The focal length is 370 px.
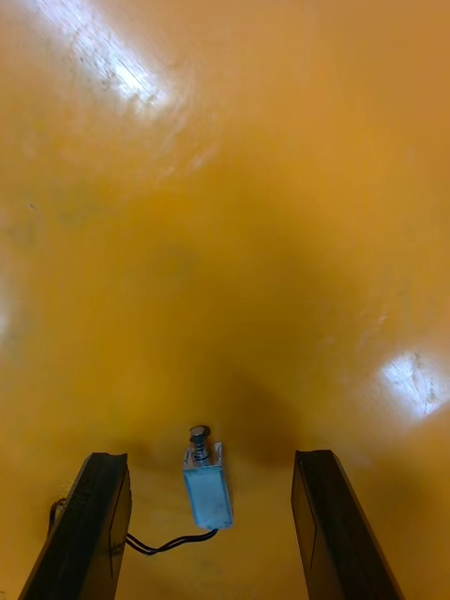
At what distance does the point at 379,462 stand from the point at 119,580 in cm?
9.5

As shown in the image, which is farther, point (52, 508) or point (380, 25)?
point (52, 508)

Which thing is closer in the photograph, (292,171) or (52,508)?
(292,171)

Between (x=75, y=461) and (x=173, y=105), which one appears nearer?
(x=173, y=105)

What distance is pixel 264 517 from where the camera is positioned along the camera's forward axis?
0.119 metres

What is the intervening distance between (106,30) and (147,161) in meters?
0.028

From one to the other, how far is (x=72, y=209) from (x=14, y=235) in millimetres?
16

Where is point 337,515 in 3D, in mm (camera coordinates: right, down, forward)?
(27, 49, 80)

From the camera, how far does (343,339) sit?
0.101 metres

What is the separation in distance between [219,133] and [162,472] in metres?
0.098

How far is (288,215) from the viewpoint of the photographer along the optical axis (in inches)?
3.58

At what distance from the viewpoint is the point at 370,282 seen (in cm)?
9.7

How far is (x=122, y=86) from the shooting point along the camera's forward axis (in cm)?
8.1

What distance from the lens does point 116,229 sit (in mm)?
90

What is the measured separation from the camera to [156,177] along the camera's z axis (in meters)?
0.087

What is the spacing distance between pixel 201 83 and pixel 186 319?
5.6 cm

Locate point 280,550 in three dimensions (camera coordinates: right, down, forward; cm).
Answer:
(2.2, 8.8, 12.3)

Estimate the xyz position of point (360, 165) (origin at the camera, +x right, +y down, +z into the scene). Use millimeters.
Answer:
(35, -30, 88)

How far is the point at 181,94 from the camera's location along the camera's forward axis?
0.269 feet

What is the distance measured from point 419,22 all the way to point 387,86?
0.045ft

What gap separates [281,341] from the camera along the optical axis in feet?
0.330
